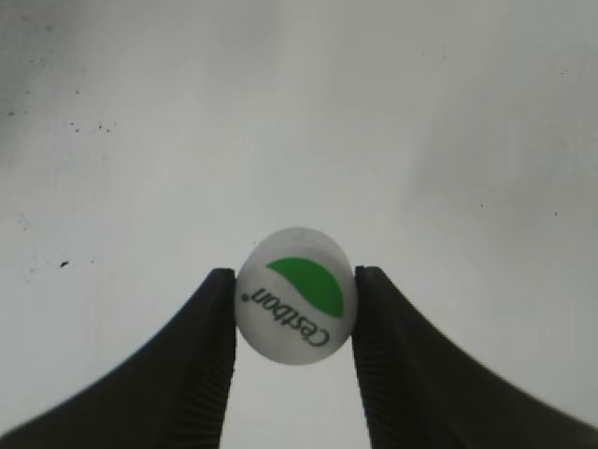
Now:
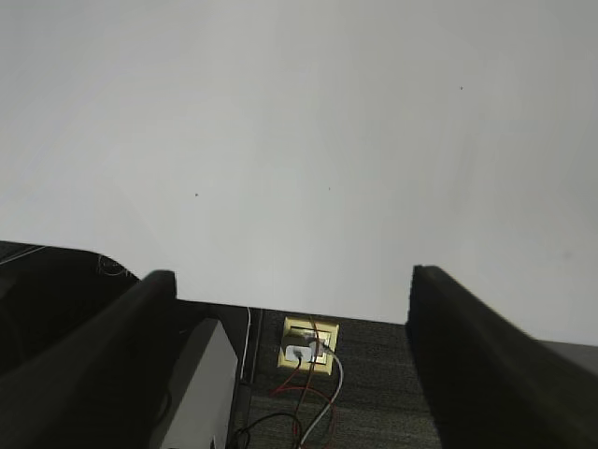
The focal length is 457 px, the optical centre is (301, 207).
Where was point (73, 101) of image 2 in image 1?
out of view
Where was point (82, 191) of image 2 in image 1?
out of view
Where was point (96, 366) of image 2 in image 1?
on the gripper
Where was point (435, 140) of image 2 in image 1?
out of view
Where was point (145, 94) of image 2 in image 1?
out of view
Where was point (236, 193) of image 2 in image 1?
out of view
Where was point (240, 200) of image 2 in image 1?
out of view
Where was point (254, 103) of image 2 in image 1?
out of view
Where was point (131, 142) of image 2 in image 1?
out of view
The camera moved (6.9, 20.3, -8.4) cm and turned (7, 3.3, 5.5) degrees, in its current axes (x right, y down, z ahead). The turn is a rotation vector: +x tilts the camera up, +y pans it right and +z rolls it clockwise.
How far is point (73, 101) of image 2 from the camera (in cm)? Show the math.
Match in image 1: out of view, so can't triangulate
Depth by eye ~ 26.8 cm
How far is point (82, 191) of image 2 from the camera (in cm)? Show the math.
Match in image 1: out of view, so can't triangulate
Depth by eye ~ 27.2 cm
